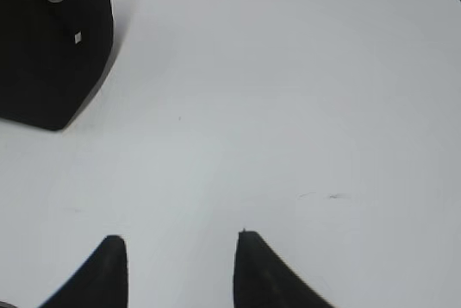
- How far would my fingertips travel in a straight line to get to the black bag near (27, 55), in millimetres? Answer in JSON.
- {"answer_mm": 337}
